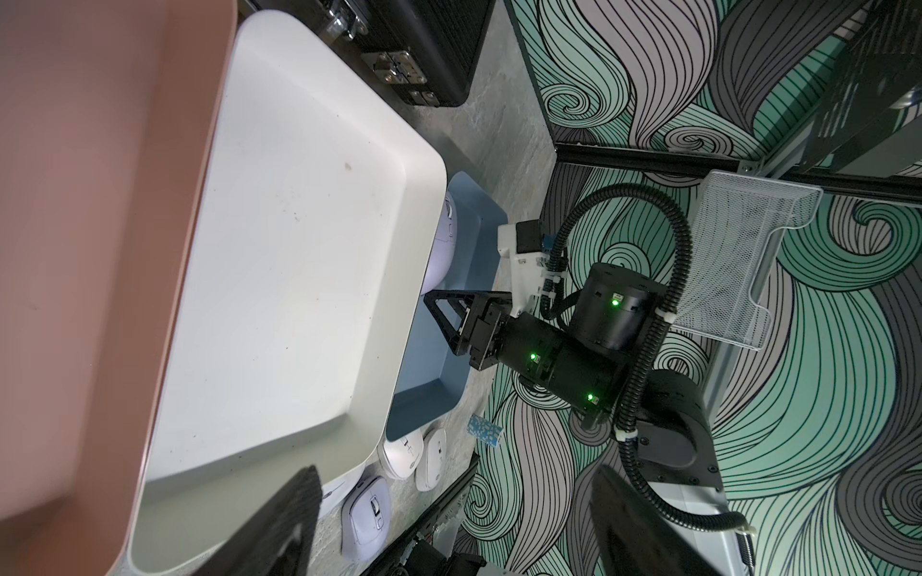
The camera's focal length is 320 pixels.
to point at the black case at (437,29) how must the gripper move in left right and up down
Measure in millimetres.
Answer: left by 11 millimetres, then up by 136 millimetres
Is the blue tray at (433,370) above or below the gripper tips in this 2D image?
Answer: above
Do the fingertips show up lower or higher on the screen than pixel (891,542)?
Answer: higher
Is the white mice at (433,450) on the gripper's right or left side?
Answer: left
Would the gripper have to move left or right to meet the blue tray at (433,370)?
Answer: left
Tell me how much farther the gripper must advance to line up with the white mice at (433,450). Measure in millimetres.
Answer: 282 millimetres
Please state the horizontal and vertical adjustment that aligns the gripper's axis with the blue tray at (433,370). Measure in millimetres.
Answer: left by 31 millimetres, then down by 215 millimetres
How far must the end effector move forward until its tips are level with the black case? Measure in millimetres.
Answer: 189 millimetres
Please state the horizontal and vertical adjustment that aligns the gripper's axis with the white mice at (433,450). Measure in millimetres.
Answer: left by 33 millimetres, then down by 341 millimetres
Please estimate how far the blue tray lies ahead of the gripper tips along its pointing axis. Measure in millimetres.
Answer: 308 millimetres
